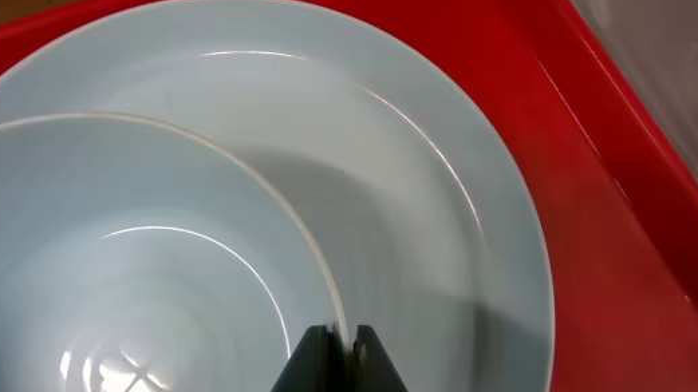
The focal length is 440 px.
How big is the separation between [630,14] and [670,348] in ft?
0.434

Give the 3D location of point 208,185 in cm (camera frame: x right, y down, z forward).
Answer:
(-3.9, -0.3, 12.1)

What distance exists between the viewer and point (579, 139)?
16.5cm

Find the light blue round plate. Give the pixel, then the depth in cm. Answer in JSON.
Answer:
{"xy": [453, 154], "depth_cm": 15.4}

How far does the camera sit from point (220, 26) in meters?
0.151

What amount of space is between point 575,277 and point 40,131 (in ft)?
0.539

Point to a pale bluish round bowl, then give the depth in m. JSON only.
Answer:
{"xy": [91, 286], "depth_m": 0.129}

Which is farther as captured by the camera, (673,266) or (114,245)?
(673,266)

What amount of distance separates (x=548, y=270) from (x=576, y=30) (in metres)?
0.091

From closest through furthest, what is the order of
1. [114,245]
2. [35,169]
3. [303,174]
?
[35,169] → [114,245] → [303,174]

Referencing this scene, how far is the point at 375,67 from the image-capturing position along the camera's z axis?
157 millimetres

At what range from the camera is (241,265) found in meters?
0.130

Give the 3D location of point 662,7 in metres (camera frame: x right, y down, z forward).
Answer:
(0.133, -0.080, 0.183)

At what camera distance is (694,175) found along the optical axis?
0.161 m

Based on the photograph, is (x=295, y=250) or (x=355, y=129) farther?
(x=355, y=129)

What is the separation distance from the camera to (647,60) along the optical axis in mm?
174

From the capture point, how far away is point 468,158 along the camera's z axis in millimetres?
153

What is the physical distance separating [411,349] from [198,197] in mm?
80

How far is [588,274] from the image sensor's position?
0.151 metres
